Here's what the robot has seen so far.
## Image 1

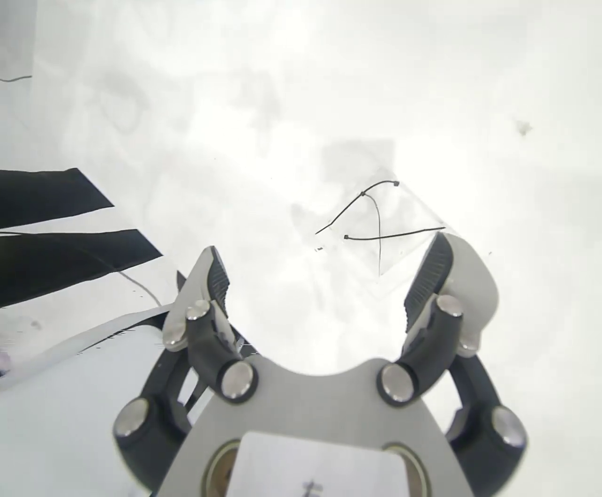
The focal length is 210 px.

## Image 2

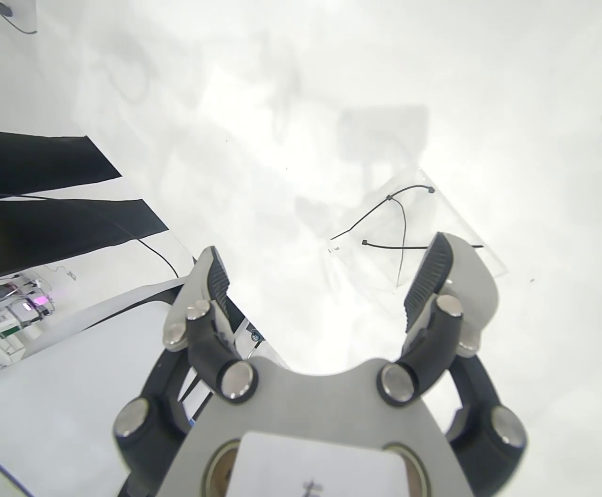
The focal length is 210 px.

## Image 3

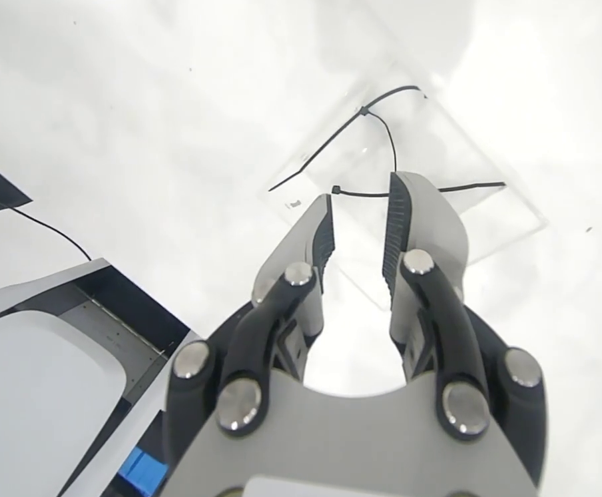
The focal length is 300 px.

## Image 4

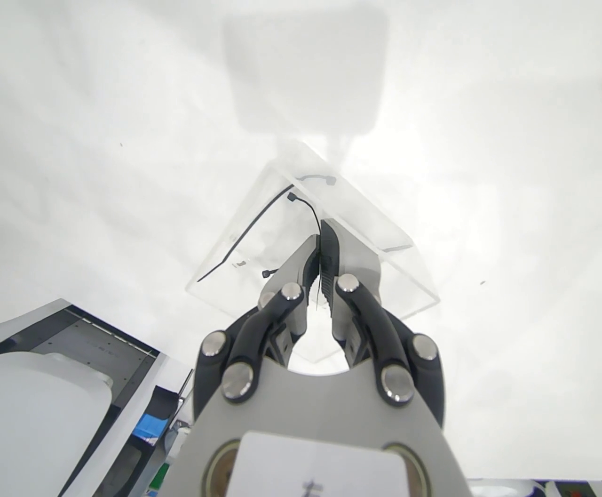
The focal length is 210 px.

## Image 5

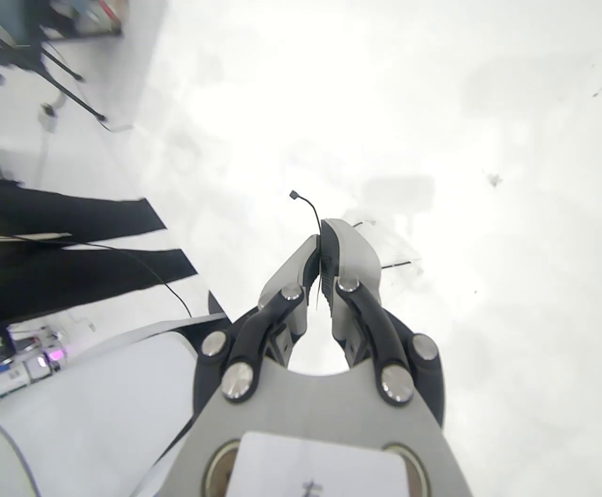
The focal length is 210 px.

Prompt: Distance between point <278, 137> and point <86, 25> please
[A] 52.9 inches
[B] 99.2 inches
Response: B

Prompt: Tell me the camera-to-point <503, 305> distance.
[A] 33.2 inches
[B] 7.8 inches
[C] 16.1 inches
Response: B

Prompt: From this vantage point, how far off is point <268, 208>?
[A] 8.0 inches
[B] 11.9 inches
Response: B

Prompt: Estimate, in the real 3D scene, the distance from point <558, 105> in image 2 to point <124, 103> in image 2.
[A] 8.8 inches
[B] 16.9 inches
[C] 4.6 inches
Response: B

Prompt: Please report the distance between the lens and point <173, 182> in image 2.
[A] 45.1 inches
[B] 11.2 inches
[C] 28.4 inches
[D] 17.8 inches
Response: B

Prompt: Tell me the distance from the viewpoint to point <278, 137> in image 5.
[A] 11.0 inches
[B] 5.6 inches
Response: A

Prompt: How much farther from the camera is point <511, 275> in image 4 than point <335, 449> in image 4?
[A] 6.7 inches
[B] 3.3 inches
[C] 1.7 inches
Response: B

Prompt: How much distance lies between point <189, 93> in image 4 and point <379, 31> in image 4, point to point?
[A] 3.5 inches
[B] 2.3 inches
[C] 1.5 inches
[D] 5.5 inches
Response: A

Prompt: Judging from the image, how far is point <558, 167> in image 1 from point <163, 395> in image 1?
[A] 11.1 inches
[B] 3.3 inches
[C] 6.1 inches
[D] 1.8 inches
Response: A

